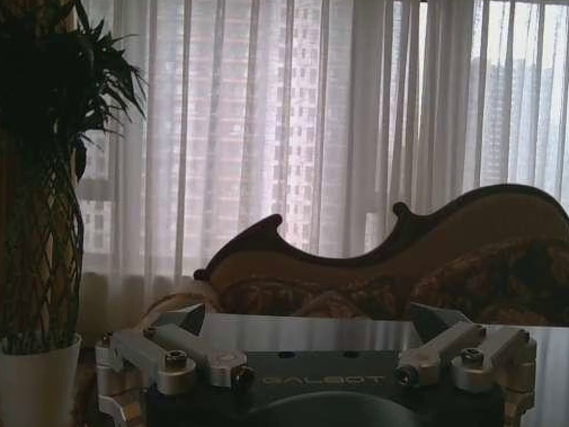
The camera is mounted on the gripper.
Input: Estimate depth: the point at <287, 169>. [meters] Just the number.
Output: 2.504
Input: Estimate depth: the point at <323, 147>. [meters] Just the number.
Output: 2.504
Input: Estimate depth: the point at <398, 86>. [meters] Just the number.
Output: 2.511
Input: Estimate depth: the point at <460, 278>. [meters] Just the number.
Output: 1.704
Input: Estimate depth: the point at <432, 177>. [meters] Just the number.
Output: 2.549
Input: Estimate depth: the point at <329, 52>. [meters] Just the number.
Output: 2.479
